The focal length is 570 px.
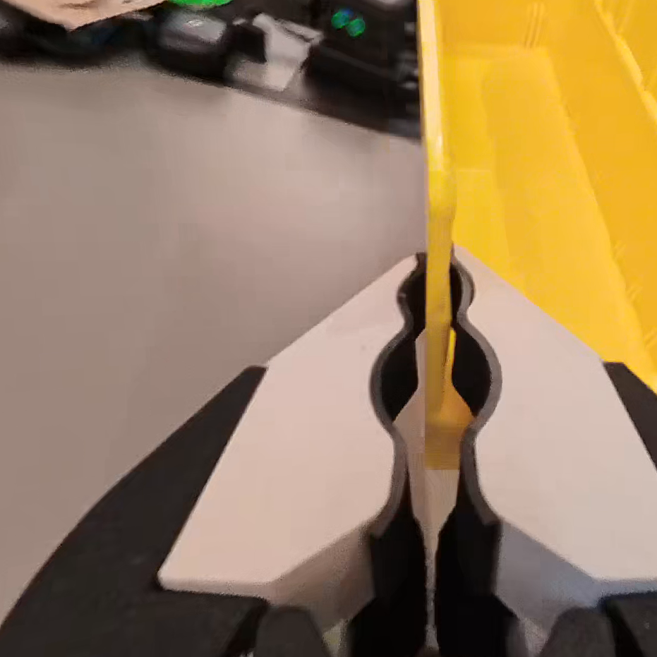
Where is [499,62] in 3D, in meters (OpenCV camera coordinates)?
(0.105, -0.160, 0.322)

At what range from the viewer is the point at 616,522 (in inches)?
2.56

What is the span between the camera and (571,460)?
0.243 ft

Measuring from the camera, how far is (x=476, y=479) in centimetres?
7.3

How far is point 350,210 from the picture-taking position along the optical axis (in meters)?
0.440

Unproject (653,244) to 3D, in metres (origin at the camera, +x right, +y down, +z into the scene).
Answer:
(0.125, -0.032, 0.195)

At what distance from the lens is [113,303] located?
35.3 centimetres

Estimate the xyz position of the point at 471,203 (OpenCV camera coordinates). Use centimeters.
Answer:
(6.7, -5.7, 24.8)

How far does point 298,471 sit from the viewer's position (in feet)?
0.262

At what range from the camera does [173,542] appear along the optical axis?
0.242 ft

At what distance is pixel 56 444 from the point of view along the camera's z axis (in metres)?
0.293

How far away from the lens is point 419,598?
0.254 meters
